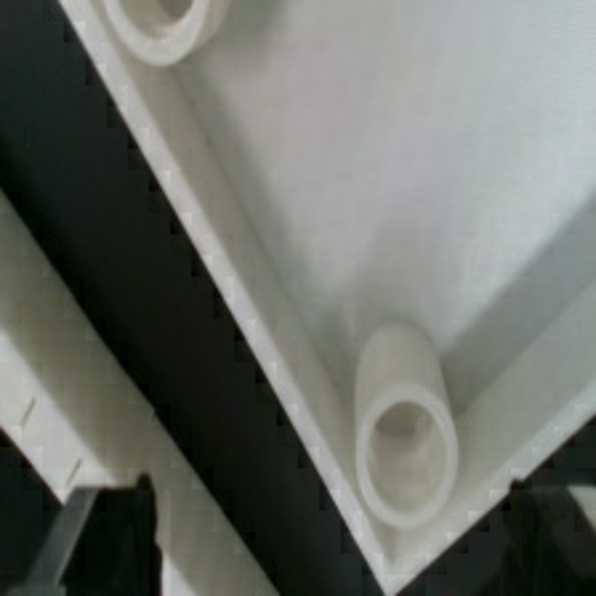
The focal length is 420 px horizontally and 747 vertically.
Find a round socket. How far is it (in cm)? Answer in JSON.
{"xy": [405, 427], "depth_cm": 16.4}
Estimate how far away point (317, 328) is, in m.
0.157
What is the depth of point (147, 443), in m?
0.166
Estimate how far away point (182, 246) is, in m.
0.156
